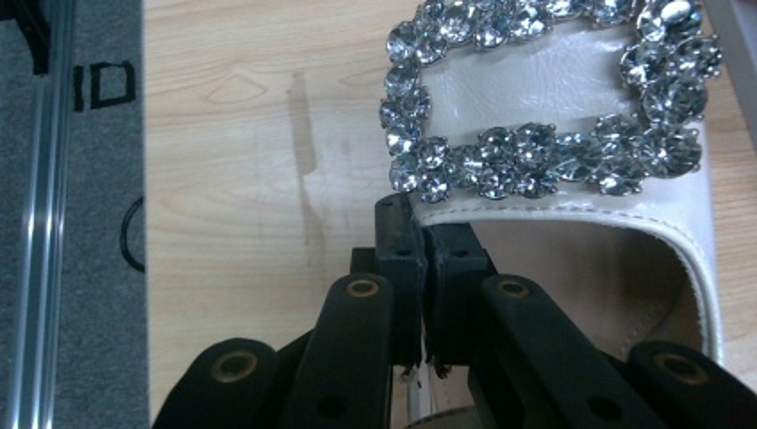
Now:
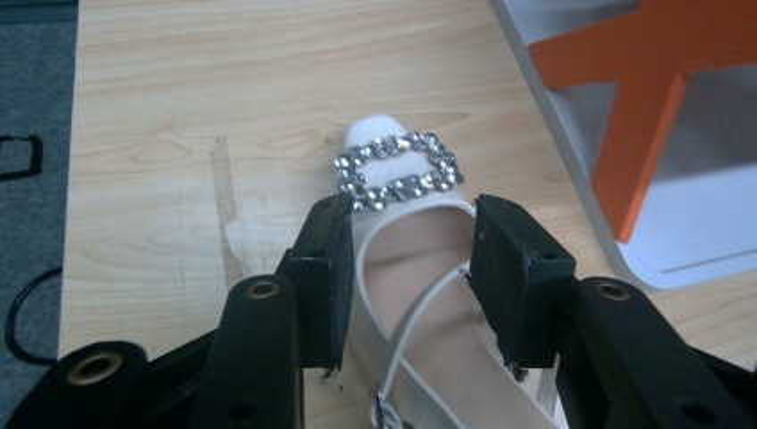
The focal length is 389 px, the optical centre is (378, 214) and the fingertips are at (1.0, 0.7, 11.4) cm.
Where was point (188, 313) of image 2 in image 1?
[268, 273]
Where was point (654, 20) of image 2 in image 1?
out of view
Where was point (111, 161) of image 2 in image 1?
[185, 101]
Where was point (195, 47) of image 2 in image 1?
out of view
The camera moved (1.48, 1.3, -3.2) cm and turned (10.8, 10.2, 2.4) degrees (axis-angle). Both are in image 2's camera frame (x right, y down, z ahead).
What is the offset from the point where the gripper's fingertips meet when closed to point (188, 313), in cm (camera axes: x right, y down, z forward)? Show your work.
In image 1: (268, 273)
Lens distortion: small
With the camera's turn undone = (268, 273) rotated by (-10.8, -10.2, -2.4) degrees = (185, 366)
Disparity in y = 366 - 313 = 53 px
Pixels from centre = 366 - 214 = 152 px
Depth = (focal length * move down - pixels from centre * move ahead) / disparity = (389 * 1.3 - 152 * (-3.2)) / 53 = (505.7 - (-486.4)) / 53 = 992.1 / 53 = 18.7 cm
Right of the camera = (x - centre x) * depth / focal length = (188 - 378) * 18.7 / 389 = -9.1 cm
Down from the camera = (y - centre y) * depth / focal length = (313 - 214) * 18.7 / 389 = 4.8 cm
Offset = (right, down, depth) - fingertips = (-9.1, 4.8, 18.7) - (1.0, 0.7, 11.4) = (-10.1, 4.1, 7.3) cm
Would closing now pinch that exact spot? no
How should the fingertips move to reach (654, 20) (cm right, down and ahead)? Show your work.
In image 1: out of view, so can't triangulate
Estimated depth ≈ 17.2 cm
Right of the camera ≈ 12.3 cm
Down from the camera ≈ -8.7 cm
Offset = (right, down, depth) - fingertips = (12.3, -8.7, 17.2) - (1.0, 0.7, 11.4) = (11.3, -9.4, 5.8) cm
Would closing now pinch that exact spot? no
